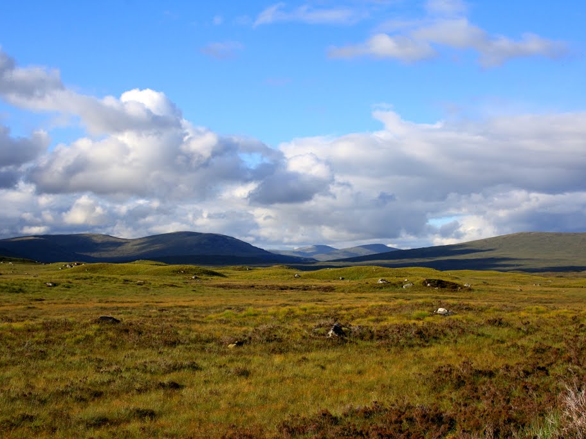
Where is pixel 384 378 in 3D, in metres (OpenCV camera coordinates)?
(3.43, 5.98, 16.97)

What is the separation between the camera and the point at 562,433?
9.67 meters

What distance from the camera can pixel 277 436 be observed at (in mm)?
11668

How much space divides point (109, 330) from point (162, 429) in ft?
52.6

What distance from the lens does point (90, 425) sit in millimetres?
12937

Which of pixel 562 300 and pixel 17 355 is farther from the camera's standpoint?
pixel 562 300

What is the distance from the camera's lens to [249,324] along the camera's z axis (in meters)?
30.9

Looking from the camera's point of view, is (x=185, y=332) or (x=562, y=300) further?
(x=562, y=300)

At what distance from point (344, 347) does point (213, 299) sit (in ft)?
137

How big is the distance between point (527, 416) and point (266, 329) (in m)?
17.9

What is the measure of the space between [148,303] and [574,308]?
146ft

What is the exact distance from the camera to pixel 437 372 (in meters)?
17.0

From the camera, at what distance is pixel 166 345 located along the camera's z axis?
2391 centimetres

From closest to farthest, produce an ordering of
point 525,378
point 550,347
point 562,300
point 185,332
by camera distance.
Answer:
point 525,378, point 550,347, point 185,332, point 562,300

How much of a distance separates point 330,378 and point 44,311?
115 ft

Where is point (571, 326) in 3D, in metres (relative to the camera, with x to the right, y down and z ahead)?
(16.23, 6.28, 26.35)

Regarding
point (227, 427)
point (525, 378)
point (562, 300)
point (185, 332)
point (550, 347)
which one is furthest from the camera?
point (562, 300)

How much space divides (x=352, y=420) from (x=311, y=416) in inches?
45.4

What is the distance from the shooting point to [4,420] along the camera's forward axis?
13.0m

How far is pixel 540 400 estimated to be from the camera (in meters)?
13.2

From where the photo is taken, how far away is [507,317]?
3199cm

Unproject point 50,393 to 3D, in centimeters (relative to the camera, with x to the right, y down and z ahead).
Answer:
(-838, 601, 1561)

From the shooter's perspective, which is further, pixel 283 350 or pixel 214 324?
pixel 214 324
